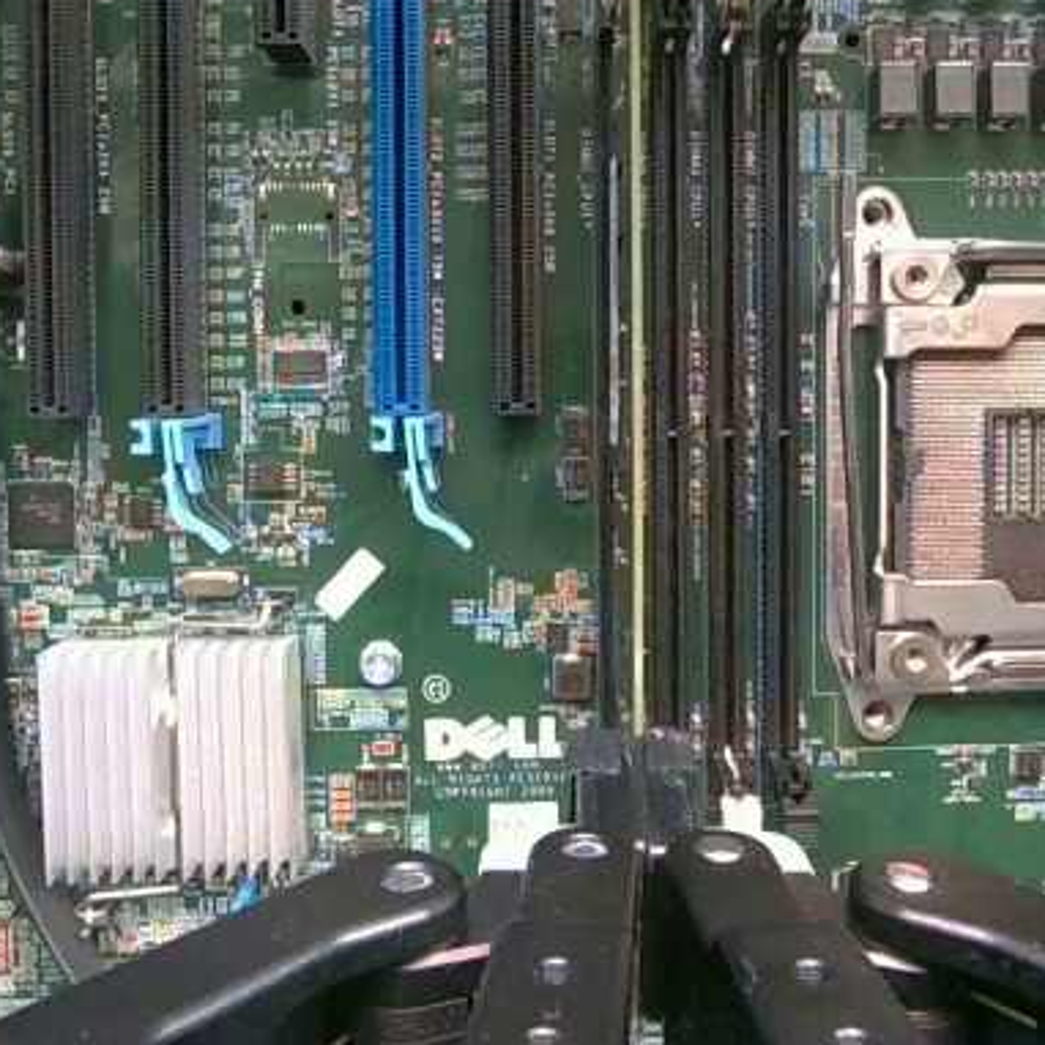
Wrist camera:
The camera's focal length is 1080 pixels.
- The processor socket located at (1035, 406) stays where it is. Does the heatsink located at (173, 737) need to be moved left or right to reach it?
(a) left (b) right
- (b)
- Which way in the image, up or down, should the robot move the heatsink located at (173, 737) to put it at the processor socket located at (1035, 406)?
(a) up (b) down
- (a)
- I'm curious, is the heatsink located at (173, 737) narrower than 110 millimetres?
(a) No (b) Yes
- (b)
